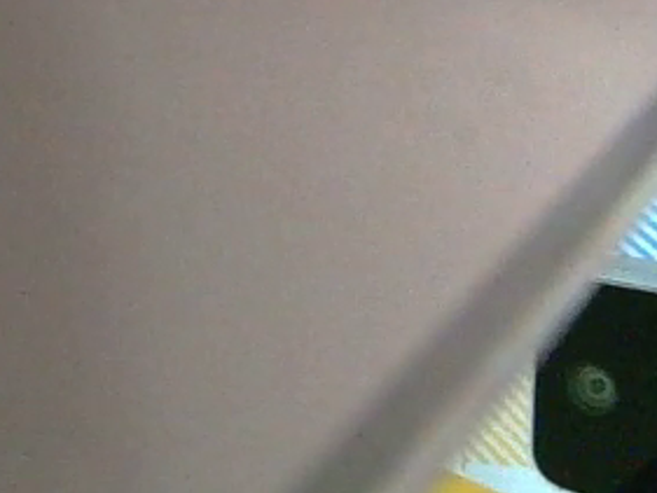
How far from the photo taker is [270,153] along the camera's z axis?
0.08 meters

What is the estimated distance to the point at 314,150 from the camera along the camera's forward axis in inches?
3.08

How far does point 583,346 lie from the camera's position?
17.9cm

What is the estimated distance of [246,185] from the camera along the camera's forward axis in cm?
7.5

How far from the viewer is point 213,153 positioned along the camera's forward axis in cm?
7.4
